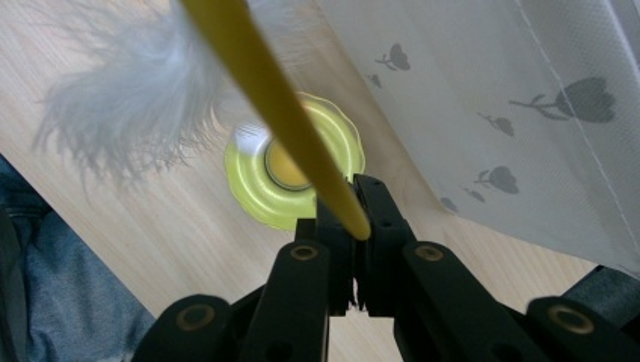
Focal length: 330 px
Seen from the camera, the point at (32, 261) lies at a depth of 29 centimetres.
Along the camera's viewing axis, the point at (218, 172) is 28 centimetres out.
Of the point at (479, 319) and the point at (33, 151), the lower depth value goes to the point at (479, 319).
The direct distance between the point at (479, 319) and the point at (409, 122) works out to 22 centimetres.
